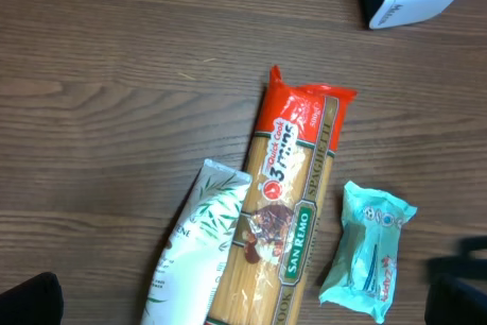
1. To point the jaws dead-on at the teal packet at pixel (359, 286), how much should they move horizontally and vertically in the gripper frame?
0.109 meters right; 0.157 meters down
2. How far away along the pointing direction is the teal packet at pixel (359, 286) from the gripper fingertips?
approx. 0.162 meters
